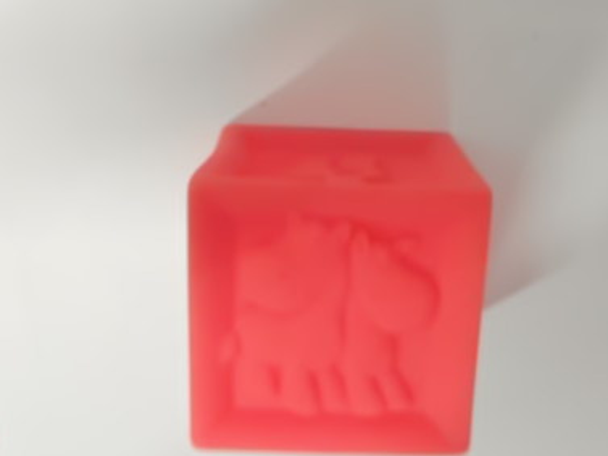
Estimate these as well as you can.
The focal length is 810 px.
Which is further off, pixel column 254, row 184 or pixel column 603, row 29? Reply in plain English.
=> The farther one is pixel column 603, row 29.
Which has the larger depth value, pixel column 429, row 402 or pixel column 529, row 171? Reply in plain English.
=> The farther one is pixel column 529, row 171.
